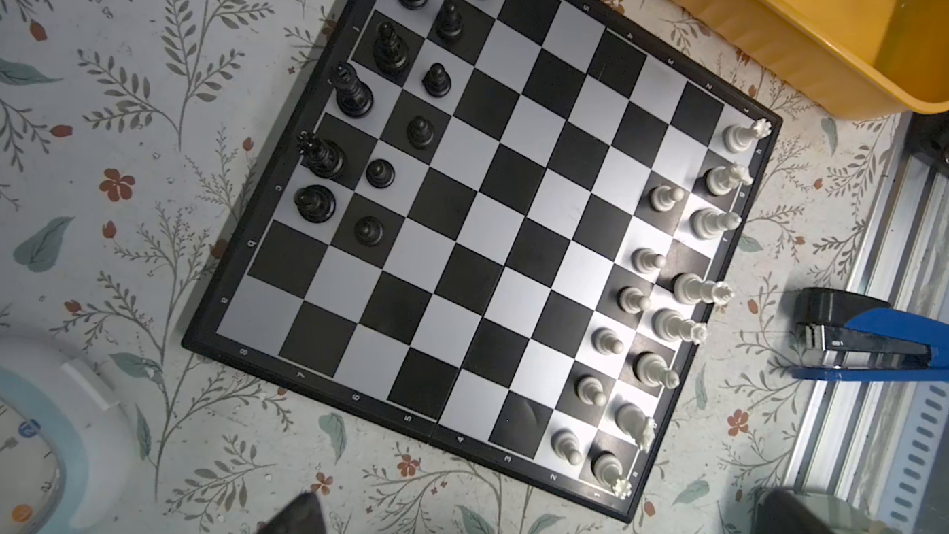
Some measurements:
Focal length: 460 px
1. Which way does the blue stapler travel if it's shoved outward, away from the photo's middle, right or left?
right
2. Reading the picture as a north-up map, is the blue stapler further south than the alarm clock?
no
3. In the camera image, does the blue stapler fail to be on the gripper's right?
no
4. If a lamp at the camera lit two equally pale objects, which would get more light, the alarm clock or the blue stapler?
the alarm clock
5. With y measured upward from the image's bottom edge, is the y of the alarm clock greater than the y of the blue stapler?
no
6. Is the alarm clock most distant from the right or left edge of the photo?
right
